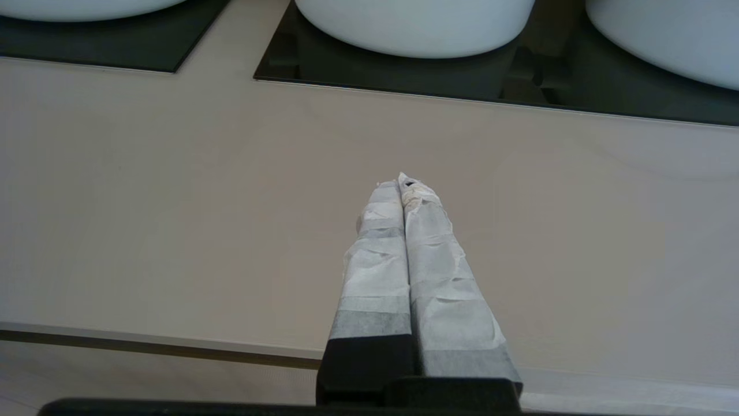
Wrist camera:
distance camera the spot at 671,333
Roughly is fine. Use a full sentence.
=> The spot at 671,333 has a depth from the camera of 238 millimeters.
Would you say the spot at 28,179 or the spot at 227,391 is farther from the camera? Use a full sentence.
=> Of the spot at 28,179 and the spot at 227,391, the one with the larger depth is the spot at 28,179.
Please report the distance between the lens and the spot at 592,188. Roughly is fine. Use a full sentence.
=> The camera sees the spot at 592,188 at a depth of 310 millimeters.
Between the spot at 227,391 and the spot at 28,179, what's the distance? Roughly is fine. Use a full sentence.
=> The direct distance between the spot at 227,391 and the spot at 28,179 works out to 241 millimeters.
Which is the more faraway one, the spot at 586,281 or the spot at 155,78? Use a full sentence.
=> Out of the spot at 586,281 and the spot at 155,78, the one further from the camera is the spot at 155,78.
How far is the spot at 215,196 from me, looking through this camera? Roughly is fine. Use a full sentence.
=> The estimated depth of the spot at 215,196 from the camera is 288 millimeters.
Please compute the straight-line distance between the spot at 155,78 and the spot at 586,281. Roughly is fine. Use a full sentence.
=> The direct distance between the spot at 155,78 and the spot at 586,281 works out to 427 millimeters.
